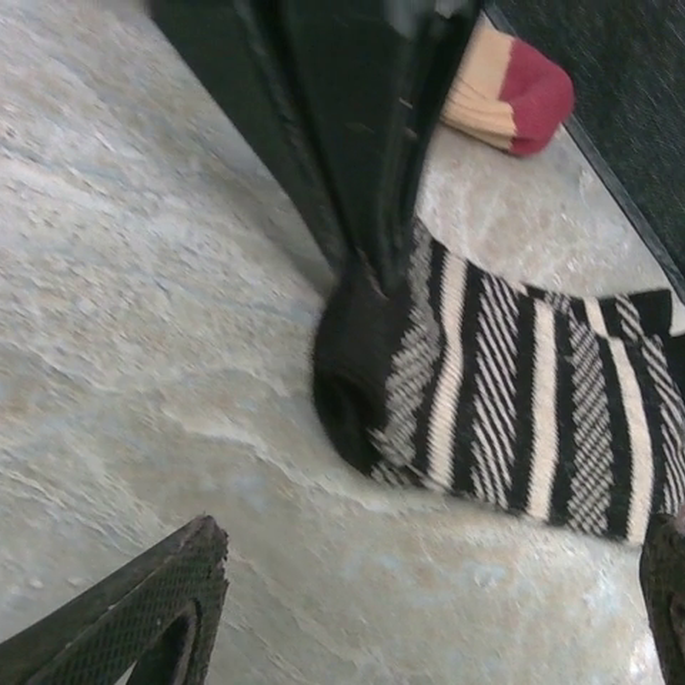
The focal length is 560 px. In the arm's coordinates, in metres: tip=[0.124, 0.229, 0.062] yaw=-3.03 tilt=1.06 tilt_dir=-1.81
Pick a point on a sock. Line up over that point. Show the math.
Sock: at (510, 96)
Going straight down, the gripper lands at: (312, 579)
Gap right in the image ≈ 0.065 m
Gap up in the image ≈ 0.205 m
Image right, in the arm's axes = (cos(yaw), sin(yaw)) = (cos(-3.03), sin(-3.03)) = (-0.994, -0.111)
Image up, in the arm's axes = (-sin(yaw), cos(yaw)) = (0.111, -0.994)
Move = gap right × image right + gap up × image up = 0.065 × (-0.994, -0.111) + 0.205 × (0.111, -0.994) = (-0.042, -0.211) m
Goal = tip + move = (0.124, 0.229) + (-0.042, -0.211) = (0.082, 0.018) m
Distance to move = √((-0.042)² + (-0.211)²) = 0.215 m
Already lined up (within 0.02 m)? 0.215 ≥ 0.02, so no
